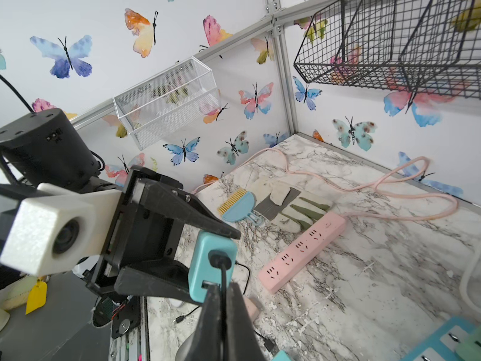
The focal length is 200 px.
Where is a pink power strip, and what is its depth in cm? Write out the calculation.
Position in the image: (294, 258)
Edge pixels: (263, 285), (341, 216)
Span in pixels = sqrt((341 - 263)^2 + (285 - 216)^2) = 104 px
Physical span: about 23.0 cm
Depth = focal length * physical span / span in pixels = 200 * 23.0 / 104 = 44.2 cm
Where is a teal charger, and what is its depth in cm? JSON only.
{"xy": [211, 241], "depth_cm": 12.9}
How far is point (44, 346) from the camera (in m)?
0.540
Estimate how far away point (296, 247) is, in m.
0.451
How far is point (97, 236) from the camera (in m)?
0.145
